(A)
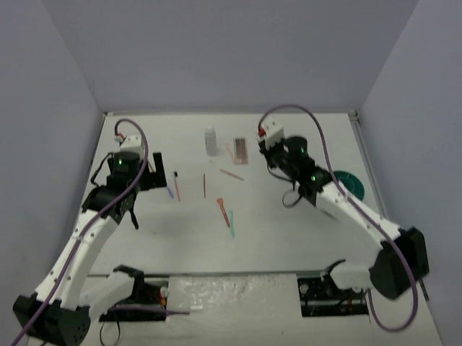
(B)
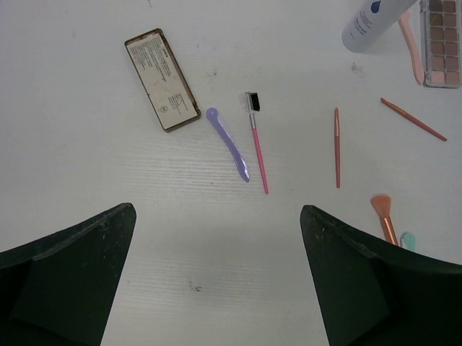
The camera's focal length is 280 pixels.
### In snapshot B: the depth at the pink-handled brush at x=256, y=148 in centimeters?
About 36.1 centimetres

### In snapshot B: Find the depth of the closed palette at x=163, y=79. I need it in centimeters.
About 35.4 centimetres

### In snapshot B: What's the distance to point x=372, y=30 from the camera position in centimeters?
About 33.7 centimetres

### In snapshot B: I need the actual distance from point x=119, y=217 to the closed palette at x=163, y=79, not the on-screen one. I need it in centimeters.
About 26.7 centimetres

